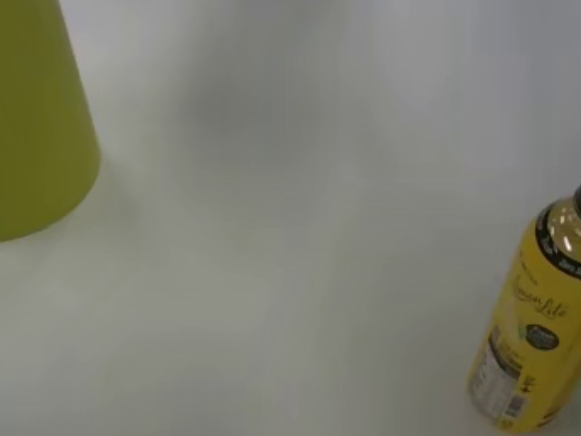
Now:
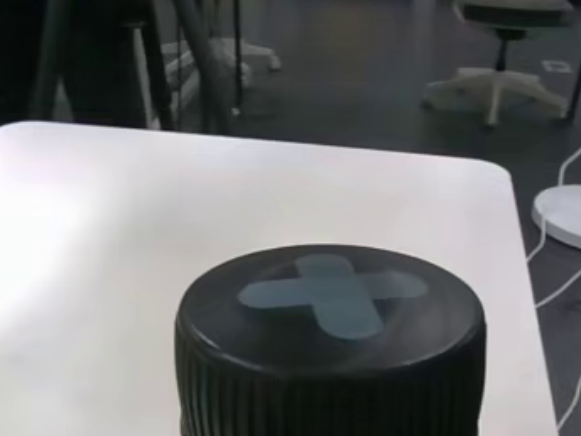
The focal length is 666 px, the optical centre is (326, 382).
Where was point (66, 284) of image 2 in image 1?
[213, 37]
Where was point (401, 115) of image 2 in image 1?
out of view
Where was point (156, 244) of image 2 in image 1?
out of view
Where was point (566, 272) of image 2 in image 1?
out of view
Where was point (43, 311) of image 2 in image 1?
[205, 63]
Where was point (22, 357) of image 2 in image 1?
[209, 102]
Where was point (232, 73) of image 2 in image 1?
out of view
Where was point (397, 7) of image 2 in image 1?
out of view
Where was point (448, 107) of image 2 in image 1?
out of view
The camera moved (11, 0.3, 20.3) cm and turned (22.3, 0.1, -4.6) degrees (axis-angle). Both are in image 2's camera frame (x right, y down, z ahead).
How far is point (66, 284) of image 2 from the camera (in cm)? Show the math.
Same point in image 1: (213, 37)
Lens distortion: small
With the camera's turn undone = (213, 37) rotated by (-22.3, -0.1, 4.6) degrees = (240, 316)
Parallax in x = 240 - 66 = 174 px
Pixels from centre = 240 - 326 = -86 px
Depth = (focal length * move right - pixels from centre * move ahead) / parallax = (666 * 11 - (-86) * 20.3) / 174 = (7326 - (-1745.8)) / 174 = 9071.8 / 174 = 52.1 cm
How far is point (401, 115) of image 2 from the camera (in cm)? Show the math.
Same point in image 1: out of view, so can't triangulate
Estimated depth ~ 311.6 cm
